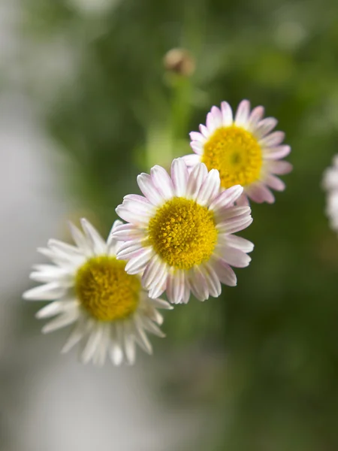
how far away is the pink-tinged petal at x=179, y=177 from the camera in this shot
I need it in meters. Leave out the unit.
0.102
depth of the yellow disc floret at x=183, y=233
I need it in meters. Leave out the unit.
0.106
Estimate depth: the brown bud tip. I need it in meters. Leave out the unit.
0.127
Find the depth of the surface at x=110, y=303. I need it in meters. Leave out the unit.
0.118
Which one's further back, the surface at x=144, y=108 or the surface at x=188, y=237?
surface at x=144, y=108
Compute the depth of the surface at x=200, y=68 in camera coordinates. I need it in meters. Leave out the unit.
0.160
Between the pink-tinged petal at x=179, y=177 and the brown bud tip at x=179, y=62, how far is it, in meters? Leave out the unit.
0.033
